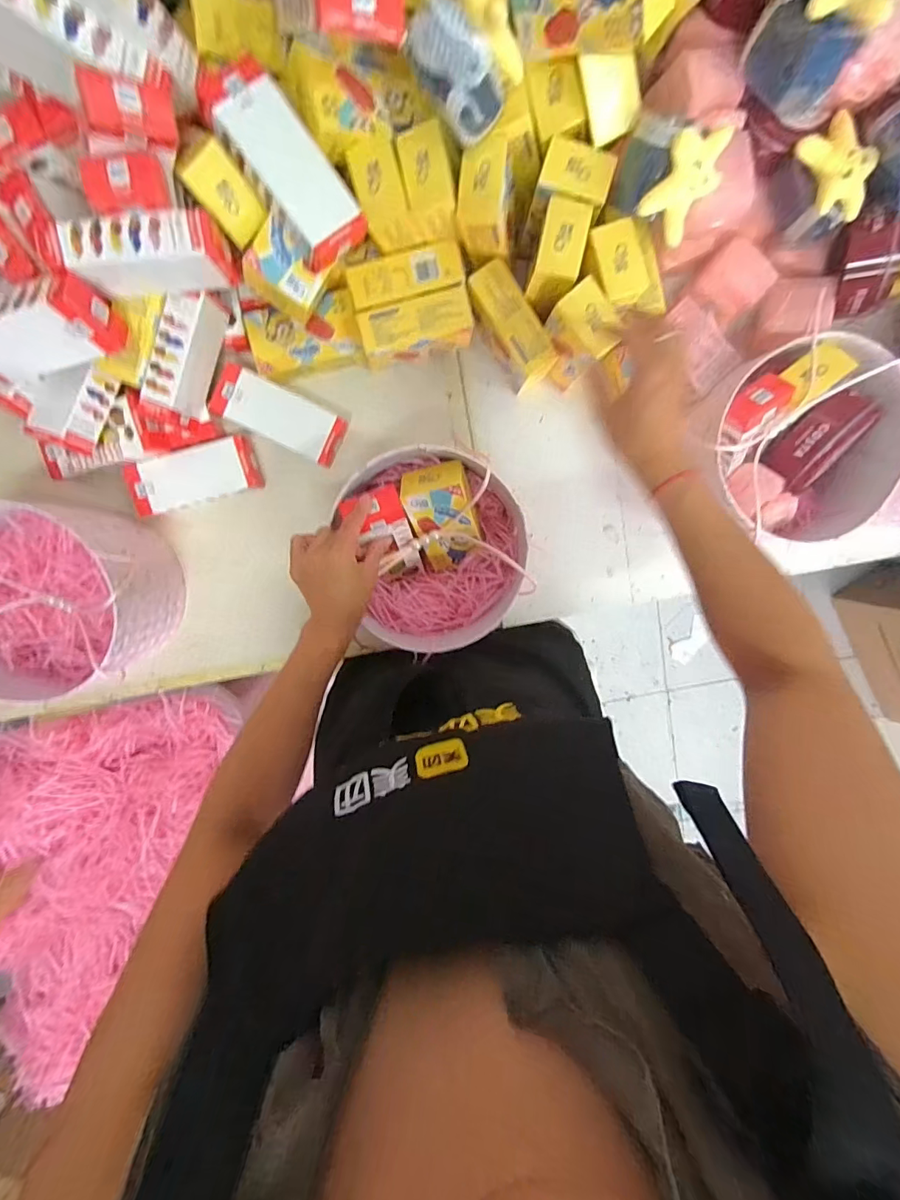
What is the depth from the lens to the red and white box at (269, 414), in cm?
59.7
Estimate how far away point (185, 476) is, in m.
0.58
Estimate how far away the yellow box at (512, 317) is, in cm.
56.9
